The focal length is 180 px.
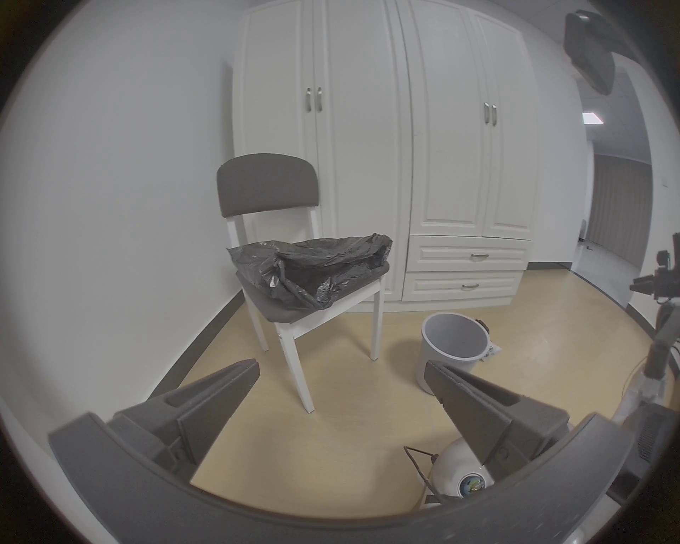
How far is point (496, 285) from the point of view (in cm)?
88.0

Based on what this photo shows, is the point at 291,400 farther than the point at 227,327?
No

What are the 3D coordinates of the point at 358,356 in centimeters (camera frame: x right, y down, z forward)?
(8.3, 35.9, 74.8)

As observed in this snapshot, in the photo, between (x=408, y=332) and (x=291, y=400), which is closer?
(x=291, y=400)

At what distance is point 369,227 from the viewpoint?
0.813m

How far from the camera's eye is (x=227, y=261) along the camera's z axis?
39.87 inches

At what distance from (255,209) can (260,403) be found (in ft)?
2.268

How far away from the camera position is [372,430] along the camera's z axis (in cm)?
46.0

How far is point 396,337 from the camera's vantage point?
0.837 metres

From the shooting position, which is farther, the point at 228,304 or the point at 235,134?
the point at 228,304

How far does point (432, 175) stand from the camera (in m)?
0.685

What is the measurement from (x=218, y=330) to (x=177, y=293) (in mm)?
342

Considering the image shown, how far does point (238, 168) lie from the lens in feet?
1.645

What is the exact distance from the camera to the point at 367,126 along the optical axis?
2.045 ft

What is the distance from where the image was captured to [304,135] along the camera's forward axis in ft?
2.144

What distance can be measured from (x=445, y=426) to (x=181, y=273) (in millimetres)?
1182

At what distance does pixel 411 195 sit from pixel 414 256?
285 mm

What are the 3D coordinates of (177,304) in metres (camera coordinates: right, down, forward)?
(-0.707, 0.134, 0.636)

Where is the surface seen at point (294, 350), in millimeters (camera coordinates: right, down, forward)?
(-105, 181, 406)

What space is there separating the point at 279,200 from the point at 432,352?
712 millimetres

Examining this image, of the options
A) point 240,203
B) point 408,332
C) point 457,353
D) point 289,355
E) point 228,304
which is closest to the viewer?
point 289,355

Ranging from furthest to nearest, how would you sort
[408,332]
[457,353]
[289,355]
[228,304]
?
[228,304], [408,332], [457,353], [289,355]

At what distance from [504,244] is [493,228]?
12.0cm
